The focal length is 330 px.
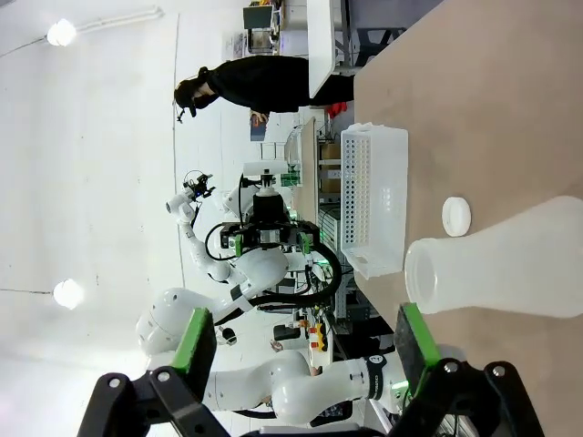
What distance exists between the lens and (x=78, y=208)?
3957 mm

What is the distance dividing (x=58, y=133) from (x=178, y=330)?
4489 millimetres

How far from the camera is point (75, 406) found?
2822mm

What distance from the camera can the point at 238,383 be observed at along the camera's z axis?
29.44 inches

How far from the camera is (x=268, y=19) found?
3.329 metres

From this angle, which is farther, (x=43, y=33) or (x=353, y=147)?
(x=43, y=33)

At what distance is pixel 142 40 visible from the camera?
140.91 inches

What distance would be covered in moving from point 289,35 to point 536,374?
12.570 ft

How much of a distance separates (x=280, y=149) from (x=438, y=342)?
3886 millimetres

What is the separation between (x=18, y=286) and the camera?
3566mm

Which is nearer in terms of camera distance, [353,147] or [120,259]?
[353,147]

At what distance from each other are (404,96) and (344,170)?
238 millimetres

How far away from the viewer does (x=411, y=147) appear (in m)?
0.547

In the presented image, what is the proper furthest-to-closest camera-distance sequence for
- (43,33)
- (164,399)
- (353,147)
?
(43,33) > (353,147) > (164,399)

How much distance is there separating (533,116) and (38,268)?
5565 mm

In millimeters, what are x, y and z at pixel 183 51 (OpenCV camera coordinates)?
(-1446, -2270, 3741)

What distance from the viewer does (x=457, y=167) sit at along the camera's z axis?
408 mm

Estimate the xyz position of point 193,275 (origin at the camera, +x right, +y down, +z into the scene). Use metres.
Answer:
(-1.401, 0.718, 4.423)

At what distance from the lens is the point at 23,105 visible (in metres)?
3.264

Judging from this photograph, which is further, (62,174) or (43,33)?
(62,174)

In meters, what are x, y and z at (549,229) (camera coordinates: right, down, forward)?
(0.180, 0.004, 0.182)

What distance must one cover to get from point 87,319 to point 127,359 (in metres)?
0.987

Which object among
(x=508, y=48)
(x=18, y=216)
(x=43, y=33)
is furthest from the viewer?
(x=18, y=216)
